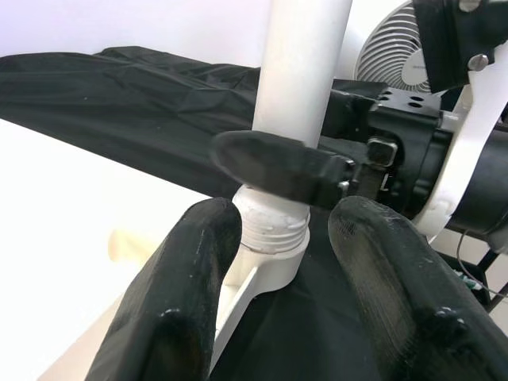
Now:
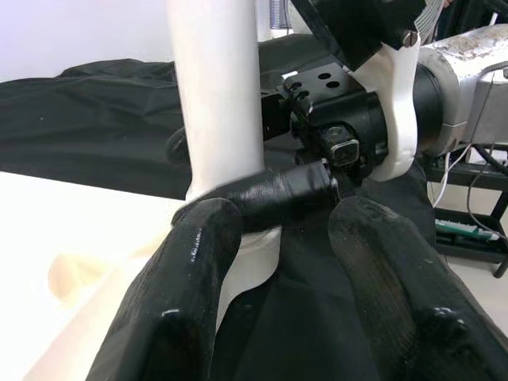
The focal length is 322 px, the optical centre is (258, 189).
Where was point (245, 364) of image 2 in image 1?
[256, 363]
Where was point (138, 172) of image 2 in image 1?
[170, 167]
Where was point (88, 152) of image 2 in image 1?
[124, 138]
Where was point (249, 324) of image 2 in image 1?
[262, 328]
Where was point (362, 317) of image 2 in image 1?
on the gripper
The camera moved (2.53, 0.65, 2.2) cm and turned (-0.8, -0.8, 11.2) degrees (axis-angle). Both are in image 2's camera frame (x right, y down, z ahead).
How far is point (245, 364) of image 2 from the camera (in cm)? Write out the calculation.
Same point in image 1: (256, 363)
Lens distortion: small
Corrected for the turn = (256, 363) rotated by (0.8, 0.8, -11.2) degrees = (294, 354)
Disparity in x = 294 - 245 = 49 px
Pixels from centre = 294 - 258 = 36 px
Depth = (focal length * move right - pixels from centre * move ahead) / disparity = (322 * 2.53 - 36 * 2.2) / 49 = (814.66 - 79.2) / 49 = 735.46 / 49 = 15.0 cm
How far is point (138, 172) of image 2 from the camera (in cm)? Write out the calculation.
Same point in image 1: (170, 167)
Lens distortion: small
Corrected for the turn = (170, 167) rotated by (0.8, 0.8, -11.2) degrees = (172, 180)
Disparity in x = 172 - 138 = 34 px
Pixels from centre = 172 - 258 = -86 px
Depth = (focal length * move right - pixels from centre * move ahead) / disparity = (322 * 2.53 - (-86) * 2.2) / 34 = (814.66 - (-189.2)) / 34 = 1003.86 / 34 = 29.5 cm
